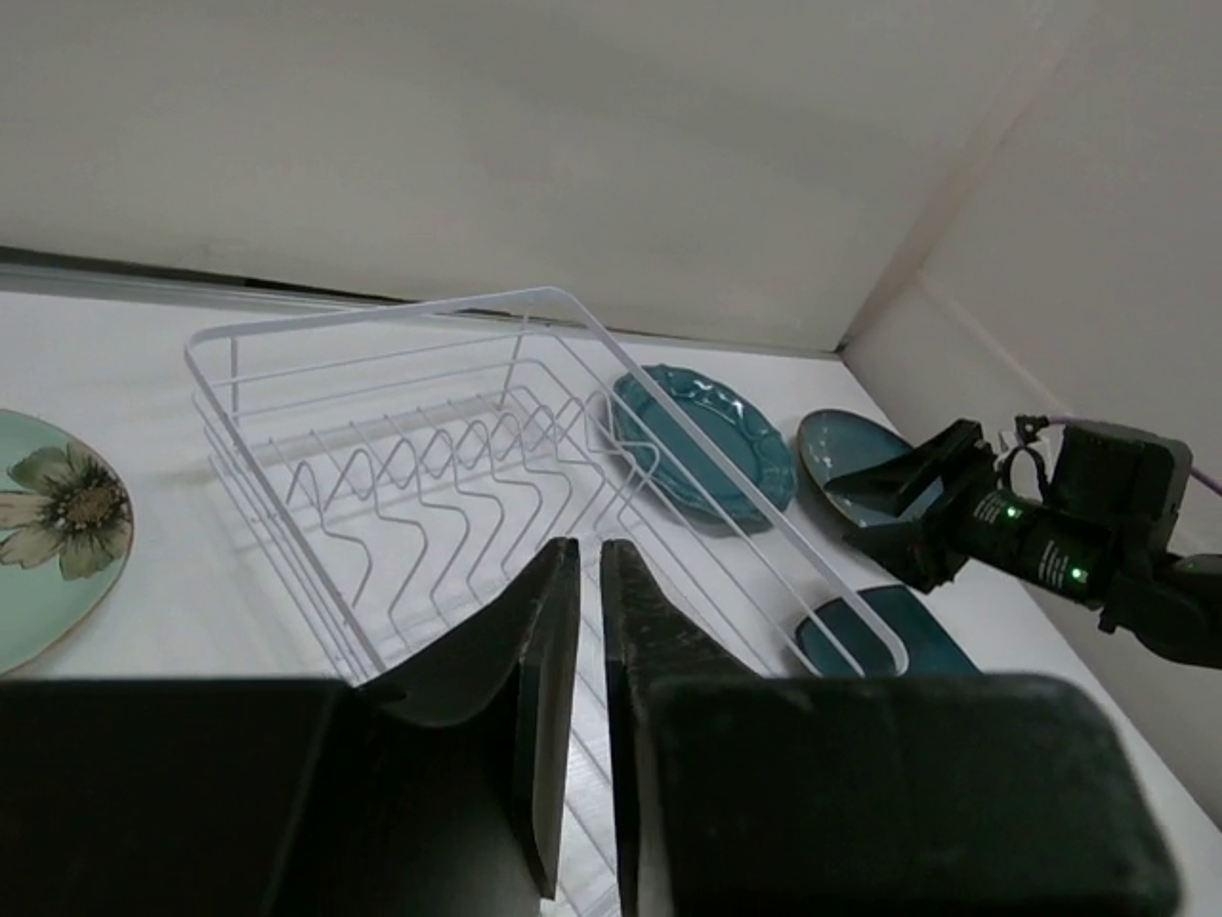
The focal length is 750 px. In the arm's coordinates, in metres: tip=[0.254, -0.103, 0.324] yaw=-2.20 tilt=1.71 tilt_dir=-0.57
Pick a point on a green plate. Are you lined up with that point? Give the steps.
Green plate: at (65, 505)
Going straight down, the gripper lands: below the image
Error right in the image ≈ -0.217 m
Error up in the image ≈ 0.206 m
Image right, in the arm's axes = (cos(yaw), sin(yaw)) = (cos(-2.20), sin(-2.20)) = (-0.589, -0.808)
Image up, in the arm's axes = (-sin(yaw), cos(yaw)) = (0.808, -0.589)
Move = error right × image right + error up × image up = -0.217 × (-0.589, -0.808) + 0.206 × (0.808, -0.589) = (0.294, 0.054) m
New position = tip + move = (0.254, -0.103) + (0.294, 0.054) = (0.548, -0.049) m
Distance to move = √(0.294² + 0.054²) = 0.299 m
Lined up (within 0.02 m)? 0.299 ≥ 0.02, so no
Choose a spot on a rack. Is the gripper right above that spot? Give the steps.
Rack: at (371, 486)
Going straight down, the gripper lands: below the image
Error right in the image ≈ -0.058 m
Error up in the image ≈ 0.302 m
Image right, in the arm's axes = (cos(yaw), sin(yaw)) = (cos(-2.20), sin(-2.20)) = (-0.589, -0.808)
Image up, in the arm's axes = (-sin(yaw), cos(yaw)) = (0.808, -0.589)
Move = error right × image right + error up × image up = -0.058 × (-0.589, -0.808) + 0.302 × (0.808, -0.589) = (0.278, -0.131) m
New position = tip + move = (0.254, -0.103) + (0.278, -0.131) = (0.532, -0.234) m
Distance to move = √(0.278² + (-0.131)²) = 0.307 m
Lined up (within 0.02 m)? 0.307 ≥ 0.02, so no
